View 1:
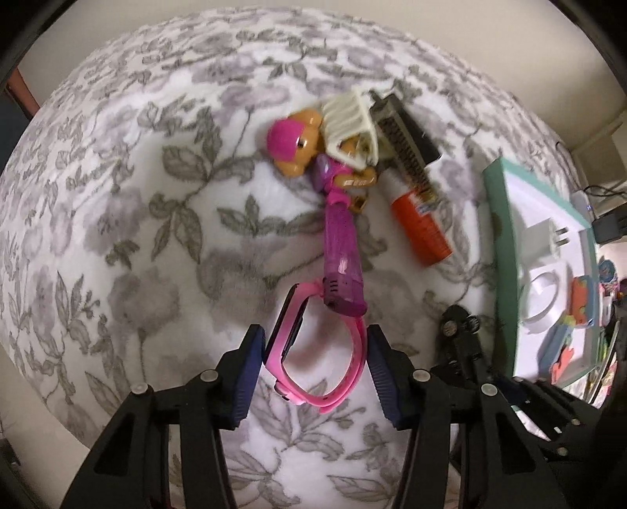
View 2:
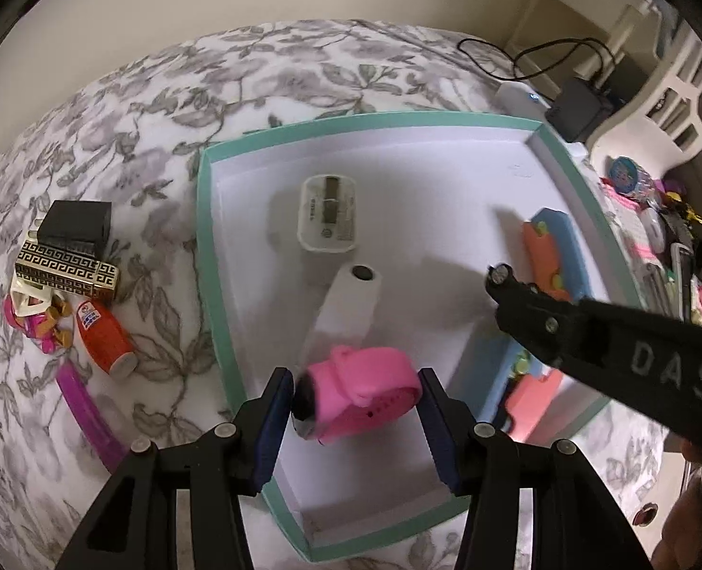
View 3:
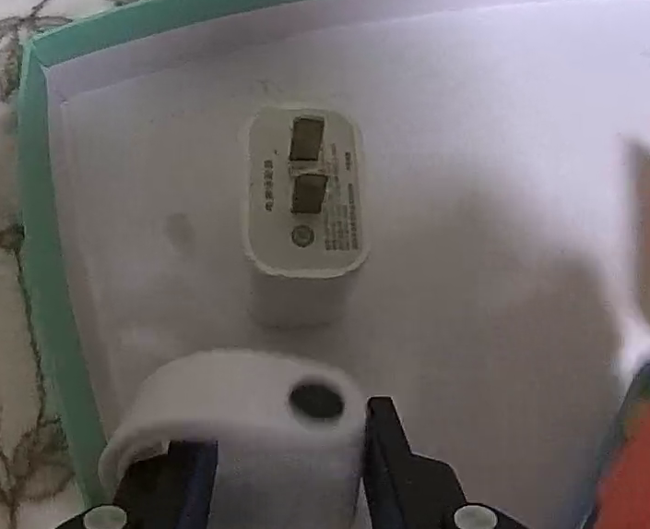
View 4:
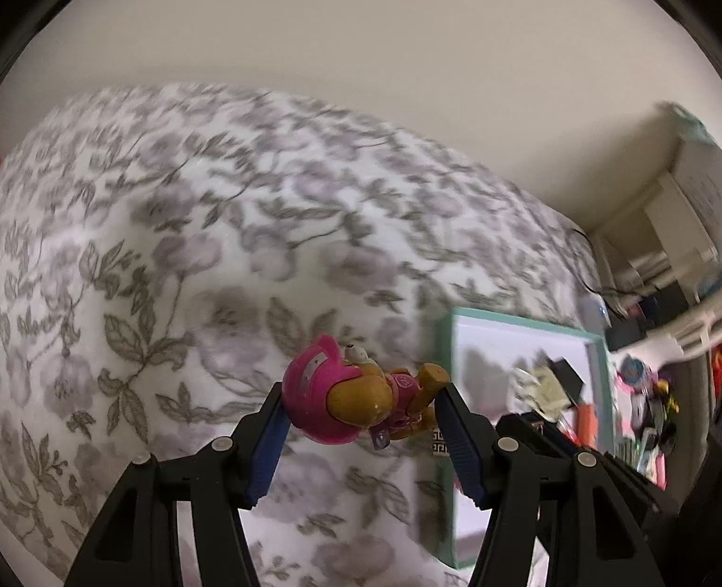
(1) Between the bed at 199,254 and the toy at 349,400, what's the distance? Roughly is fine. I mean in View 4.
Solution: 8 inches
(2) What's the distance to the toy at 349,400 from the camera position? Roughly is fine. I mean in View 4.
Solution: 3 inches
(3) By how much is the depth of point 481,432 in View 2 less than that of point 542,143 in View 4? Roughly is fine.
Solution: 13 inches
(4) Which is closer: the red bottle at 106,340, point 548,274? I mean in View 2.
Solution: the red bottle at 106,340
